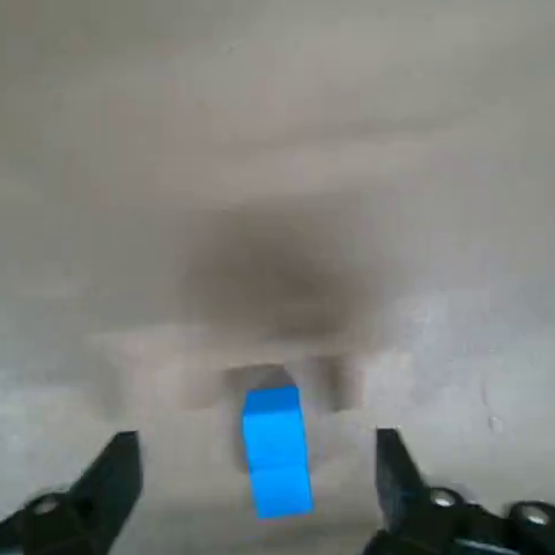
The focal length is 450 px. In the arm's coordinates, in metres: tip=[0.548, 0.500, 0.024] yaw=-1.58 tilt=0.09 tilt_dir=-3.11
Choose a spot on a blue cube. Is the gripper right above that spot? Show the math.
Blue cube: pixel (275, 457)
Spot straight below the gripper: (261, 436)
Error right in the picture ≈ 0.005 m
Error up in the picture ≈ -0.001 m
Picture right, in the arm's axes = (cos(yaw), sin(yaw)) = (cos(-1.58), sin(-1.58)) = (-0.009, -1.000)
Picture up, in the arm's axes = (-sin(yaw), cos(yaw)) = (1.000, -0.009)
Move = error right · picture right + error up · picture up = 0.005 · (-0.009, -1.000) + (-0.001) · (1.000, -0.009) = (-0.001, -0.005) m
Goal = tip + move = (0.548, 0.500) + (-0.001, -0.005) = (0.547, 0.495) m
Distance to move = √((-0.001)² + (-0.005)²) = 0.005 m
Lined up (within 0.02 m)? 0.005 < 0.02, so yes
